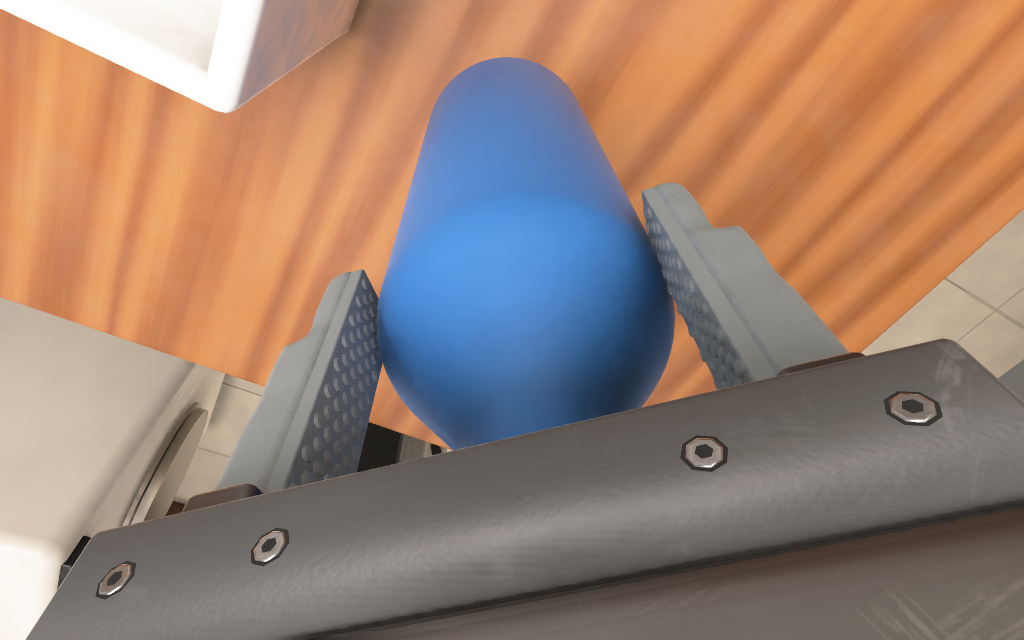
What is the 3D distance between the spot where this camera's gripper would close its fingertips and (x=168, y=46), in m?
0.144

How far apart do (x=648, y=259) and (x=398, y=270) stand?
0.195ft

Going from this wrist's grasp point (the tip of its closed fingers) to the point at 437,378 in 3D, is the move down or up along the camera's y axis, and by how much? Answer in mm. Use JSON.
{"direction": "down", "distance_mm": 29}

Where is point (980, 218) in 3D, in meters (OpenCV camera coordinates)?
(0.379, -0.082, 0.450)

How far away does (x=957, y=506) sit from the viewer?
0.048 metres

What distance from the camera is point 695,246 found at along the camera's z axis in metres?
0.112

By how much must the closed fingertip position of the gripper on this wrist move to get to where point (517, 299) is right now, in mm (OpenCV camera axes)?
(2, 12, -36)

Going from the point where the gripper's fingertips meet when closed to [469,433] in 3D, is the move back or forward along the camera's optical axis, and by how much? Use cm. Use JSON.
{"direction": "back", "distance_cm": 3.9}

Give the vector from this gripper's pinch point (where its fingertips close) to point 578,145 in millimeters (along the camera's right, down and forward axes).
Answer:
(21, -37, 17)

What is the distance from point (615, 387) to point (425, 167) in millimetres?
100

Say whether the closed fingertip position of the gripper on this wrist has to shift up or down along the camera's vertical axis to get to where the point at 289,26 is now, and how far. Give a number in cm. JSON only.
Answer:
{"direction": "up", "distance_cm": 9.9}

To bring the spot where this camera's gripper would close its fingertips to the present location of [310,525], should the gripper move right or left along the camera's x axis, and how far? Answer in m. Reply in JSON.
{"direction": "left", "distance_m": 0.023}

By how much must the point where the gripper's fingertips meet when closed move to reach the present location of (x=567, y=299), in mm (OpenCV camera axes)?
(13, 12, -35)

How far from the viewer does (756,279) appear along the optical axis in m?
0.099

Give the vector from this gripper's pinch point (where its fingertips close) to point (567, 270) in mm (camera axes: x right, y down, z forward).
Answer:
(13, 5, -33)

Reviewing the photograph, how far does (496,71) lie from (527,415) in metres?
0.180

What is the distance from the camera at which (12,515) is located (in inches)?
29.50

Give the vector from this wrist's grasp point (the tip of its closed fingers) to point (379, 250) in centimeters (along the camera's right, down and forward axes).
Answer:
(-10.6, -4.0, 29.7)

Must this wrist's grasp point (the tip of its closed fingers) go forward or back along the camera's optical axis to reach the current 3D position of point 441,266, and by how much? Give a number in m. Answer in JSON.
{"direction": "back", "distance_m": 0.029}

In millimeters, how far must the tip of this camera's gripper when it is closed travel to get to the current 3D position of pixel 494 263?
33
